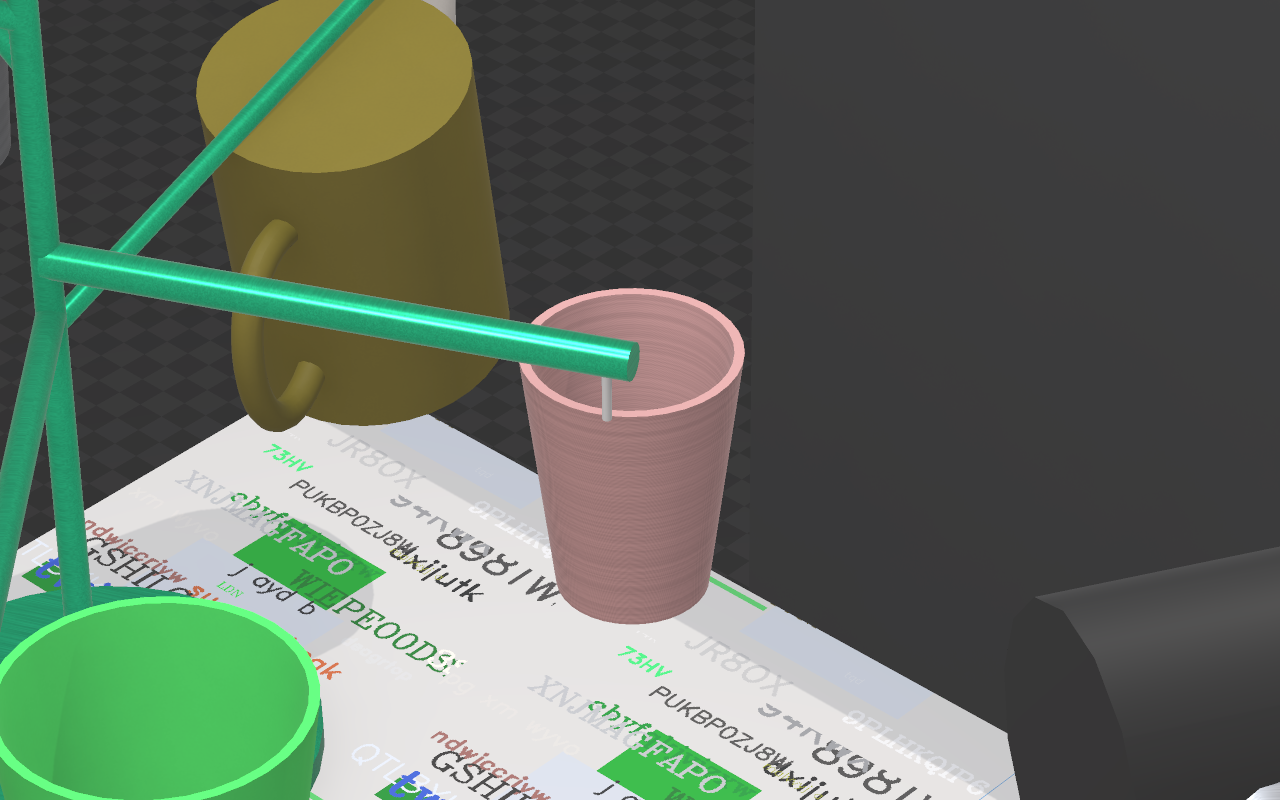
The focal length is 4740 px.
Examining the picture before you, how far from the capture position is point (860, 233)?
1.814 meters

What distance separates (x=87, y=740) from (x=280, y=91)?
23.6 cm

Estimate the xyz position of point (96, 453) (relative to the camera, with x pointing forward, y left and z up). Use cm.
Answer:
(282.7, 32.4, -3.2)

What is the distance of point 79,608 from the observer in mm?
1456

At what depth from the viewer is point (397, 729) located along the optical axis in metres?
1.507

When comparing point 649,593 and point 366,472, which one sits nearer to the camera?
point 649,593

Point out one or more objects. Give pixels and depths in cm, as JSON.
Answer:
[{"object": "mug", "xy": [355, 206], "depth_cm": 144.1}]

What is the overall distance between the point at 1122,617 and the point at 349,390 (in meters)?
0.535

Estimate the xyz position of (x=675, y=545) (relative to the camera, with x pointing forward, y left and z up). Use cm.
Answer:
(139.0, -1.0, -4.3)

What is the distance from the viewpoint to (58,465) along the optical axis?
1.425 meters

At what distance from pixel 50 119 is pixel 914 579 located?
1.373m

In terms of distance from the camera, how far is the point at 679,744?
1500 mm

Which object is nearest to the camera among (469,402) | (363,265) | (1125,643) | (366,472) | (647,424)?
(1125,643)

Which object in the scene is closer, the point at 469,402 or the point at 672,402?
the point at 672,402

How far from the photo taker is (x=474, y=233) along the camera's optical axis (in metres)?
1.481

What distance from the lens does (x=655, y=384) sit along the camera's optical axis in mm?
1416

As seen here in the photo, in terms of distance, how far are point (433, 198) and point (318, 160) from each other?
4.0 cm

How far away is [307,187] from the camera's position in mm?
1436
